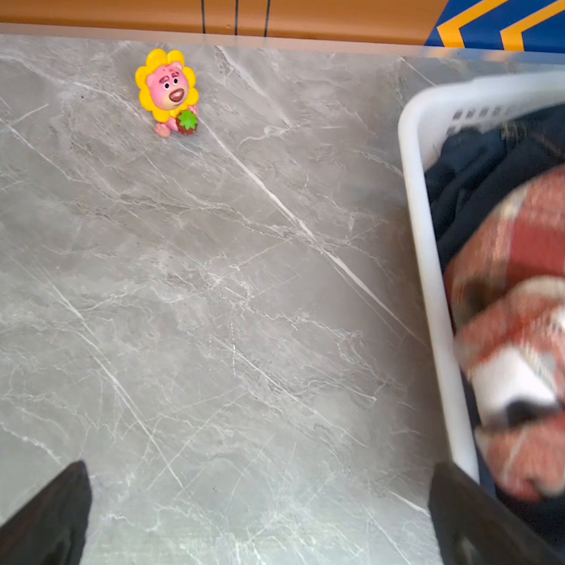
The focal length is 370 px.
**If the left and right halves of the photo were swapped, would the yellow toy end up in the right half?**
yes

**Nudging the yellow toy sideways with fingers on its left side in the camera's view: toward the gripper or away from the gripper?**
toward the gripper

